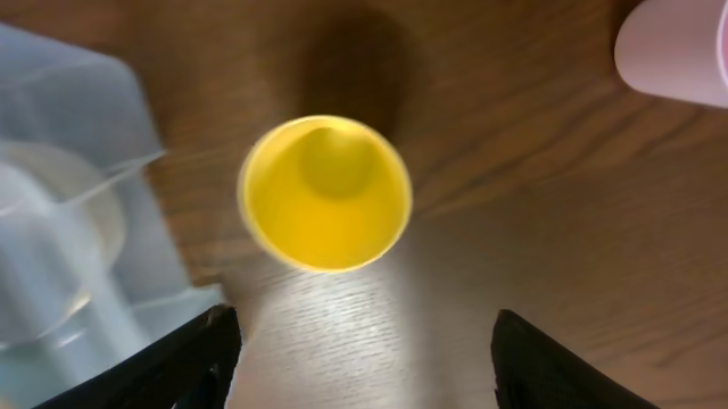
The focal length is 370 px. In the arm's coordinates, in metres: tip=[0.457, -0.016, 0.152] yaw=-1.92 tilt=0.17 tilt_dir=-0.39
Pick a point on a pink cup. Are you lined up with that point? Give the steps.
Pink cup: pixel (677, 51)
Where the gripper would land: (360, 198)
Error right in the picture: about 0.149 m
Error up in the picture: about 0.084 m
Picture right, in the arm's axes = (cos(yaw), sin(yaw)) = (cos(-1.92), sin(-1.92)) = (-0.342, -0.940)
Picture up, in the arm's axes = (-sin(yaw), cos(yaw)) = (0.940, -0.342)
Move = error right * picture right + error up * picture up = 0.149 * (-0.342, -0.940) + 0.084 * (0.940, -0.342) = (0.028, -0.169) m
New position = tip + move = (0.457, -0.016) + (0.028, -0.169) = (0.485, -0.185) m
Length of the move = sqrt(0.028^2 + (-0.169)^2) = 0.171 m
Lined up (within 0.02 m)? 0.171 >= 0.02, so no
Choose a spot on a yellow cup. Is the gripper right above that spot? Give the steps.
Yellow cup: pixel (324, 192)
Where the gripper would land: (360, 198)
Error right in the picture: about -0.024 m
Error up in the picture: about 0.001 m
Picture right, in the arm's axes = (cos(yaw), sin(yaw)) = (cos(-1.92), sin(-1.92)) = (-0.342, -0.940)
Picture up, in the arm's axes = (-sin(yaw), cos(yaw)) = (0.940, -0.342)
Move = error right * picture right + error up * picture up = -0.024 * (-0.342, -0.940) + 0.001 * (0.940, -0.342) = (0.009, 0.022) m
New position = tip + move = (0.457, -0.016) + (0.009, 0.022) = (0.466, 0.006) m
Length of the move = sqrt(0.009^2 + 0.022^2) = 0.024 m
Lined up (within 0.02 m)? 0.024 >= 0.02, so no
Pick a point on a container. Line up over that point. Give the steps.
Container: pixel (68, 136)
Where the gripper would land: (360, 198)
Error right in the picture: about -0.192 m
Error up in the picture: about 0.037 m
Picture right, in the arm's axes = (cos(yaw), sin(yaw)) = (cos(-1.92), sin(-1.92)) = (-0.342, -0.940)
Picture up, in the arm's axes = (-sin(yaw), cos(yaw)) = (0.940, -0.342)
Move = error right * picture right + error up * picture up = -0.192 * (-0.342, -0.940) + 0.037 * (0.940, -0.342) = (0.100, 0.168) m
New position = tip + move = (0.457, -0.016) + (0.100, 0.168) = (0.557, 0.152) m
Length of the move = sqrt(0.100^2 + 0.168^2) = 0.196 m
Lined up before the move (within 0.02 m)? 0.196 >= 0.02, so no
